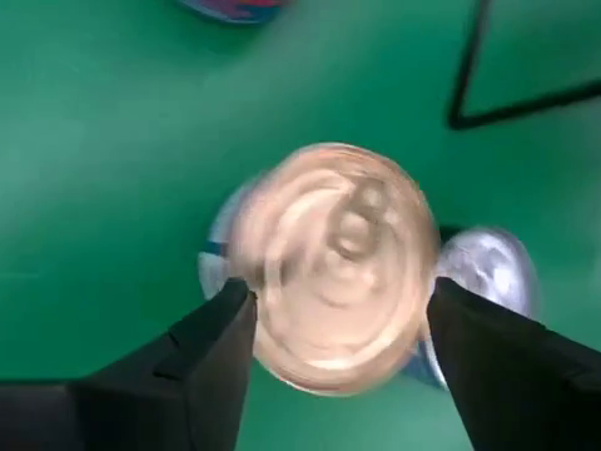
Measure the straight-line distance from the spot at x=150, y=279 to the gold-lidded round can located at x=337, y=282. In metres, please.
0.067
Measure the straight-line distance from the spot at x=530, y=402 to the spot at x=215, y=321. In metres, please.
0.056
Measure the straight-line distance from the spot at x=317, y=272 to the spot at x=114, y=217. In metres, please.
0.072
Measure the straight-line distance from the spot at x=138, y=249 to the spot at x=326, y=95. In metres, please.
0.107
Which one is less deep in the scene, the spot at x=150, y=279 or the spot at x=326, y=95?
spot at x=150, y=279
